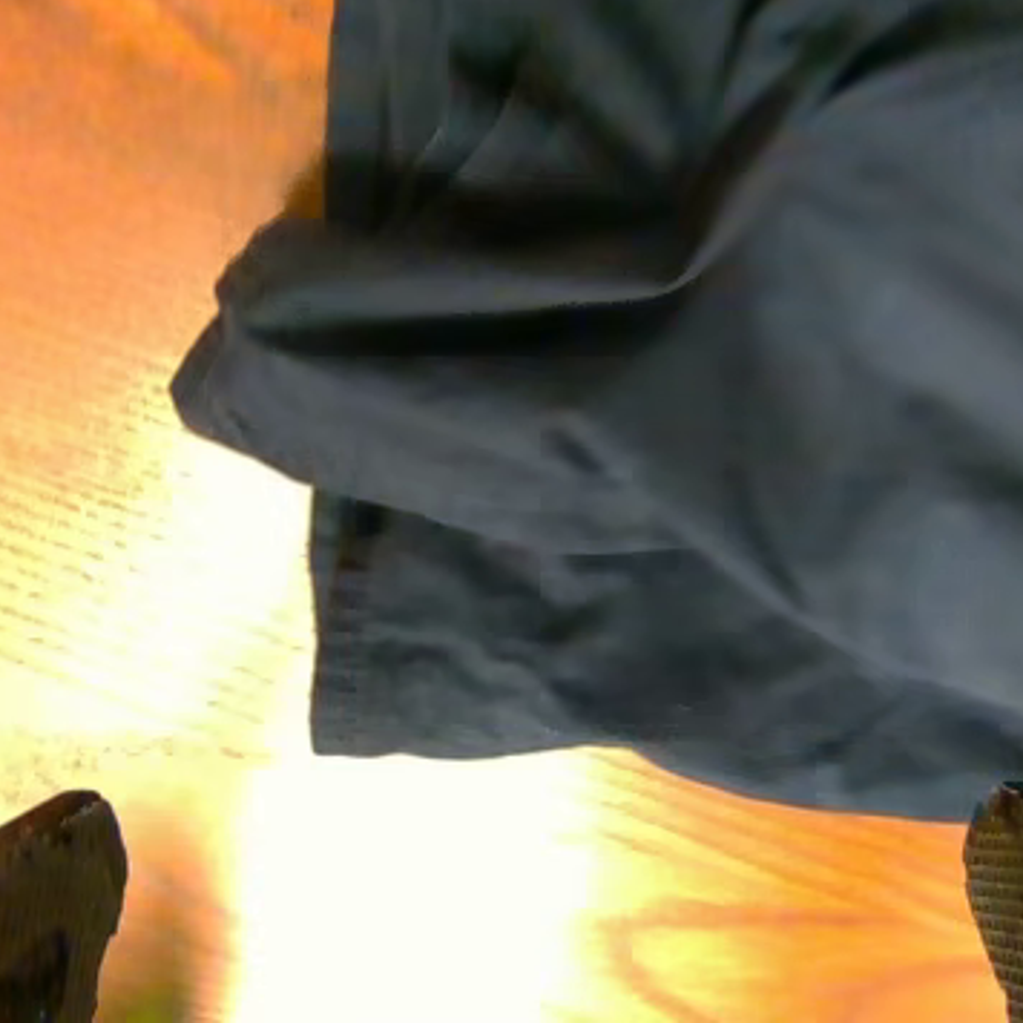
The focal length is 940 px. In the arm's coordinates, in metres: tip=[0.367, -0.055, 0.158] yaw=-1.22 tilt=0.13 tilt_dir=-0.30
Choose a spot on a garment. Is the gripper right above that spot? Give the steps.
Garment: pixel (837, 357)
Where the gripper would land: (497, 429)
Gap right in the image ≈ 0.092 m
Gap up in the image ≈ 0.016 m
Image right, in the arm's axes = (cos(yaw), sin(yaw)) = (cos(-1.22), sin(-1.22)) = (0.344, -0.939)
Image up, in the arm's axes = (-sin(yaw), cos(yaw)) = (0.939, 0.344)
Move = gap right * image right + gap up * image up = 0.092 * (0.344, -0.939) + 0.016 * (0.939, 0.344) = (0.047, -0.081) m
Goal = tip + move = (0.367, -0.055) + (0.047, -0.081) = (0.414, -0.136) m
Distance to move = sqrt(0.047^2 + (-0.081)^2) = 0.094 m
Lined up (within 0.02 m)? 0.094 >= 0.02, so no
